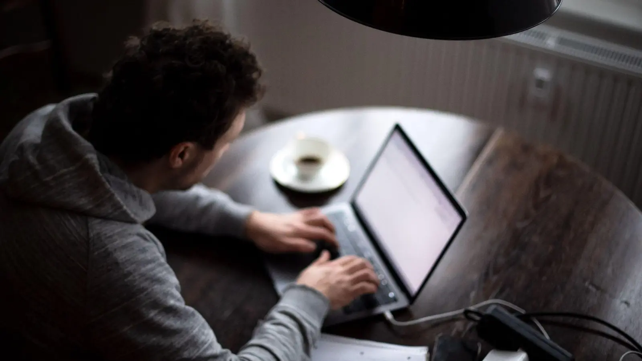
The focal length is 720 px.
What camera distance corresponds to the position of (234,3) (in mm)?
2361

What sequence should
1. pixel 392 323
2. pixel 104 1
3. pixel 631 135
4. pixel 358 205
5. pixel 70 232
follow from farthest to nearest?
pixel 104 1 > pixel 631 135 > pixel 358 205 > pixel 392 323 > pixel 70 232

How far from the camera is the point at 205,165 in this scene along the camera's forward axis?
1200 millimetres

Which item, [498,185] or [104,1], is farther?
[104,1]

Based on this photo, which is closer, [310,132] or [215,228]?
[215,228]

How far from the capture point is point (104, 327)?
1.02 m

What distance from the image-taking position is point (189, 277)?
128cm

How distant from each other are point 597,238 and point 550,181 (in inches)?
7.2

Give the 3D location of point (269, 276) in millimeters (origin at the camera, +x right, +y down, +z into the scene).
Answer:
(-94, 175, 1301)

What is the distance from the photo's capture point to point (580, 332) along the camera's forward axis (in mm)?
1179

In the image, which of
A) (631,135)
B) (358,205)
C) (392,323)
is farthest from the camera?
(631,135)

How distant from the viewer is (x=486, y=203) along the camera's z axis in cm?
145

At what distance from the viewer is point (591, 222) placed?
1.39 m

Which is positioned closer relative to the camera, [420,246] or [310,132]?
[420,246]

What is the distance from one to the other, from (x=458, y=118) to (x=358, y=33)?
0.68 meters

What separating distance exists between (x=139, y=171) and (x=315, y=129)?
58cm

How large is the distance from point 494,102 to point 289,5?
72 cm

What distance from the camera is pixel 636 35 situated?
1.93m

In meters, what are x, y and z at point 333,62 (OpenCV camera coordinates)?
(0.04, -0.39, 2.36)

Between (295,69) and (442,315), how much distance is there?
1389 millimetres

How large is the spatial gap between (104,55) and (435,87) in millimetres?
1397

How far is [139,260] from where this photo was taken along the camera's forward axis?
1.05 m

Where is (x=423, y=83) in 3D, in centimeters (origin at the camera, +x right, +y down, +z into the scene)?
(32, -30, 223)
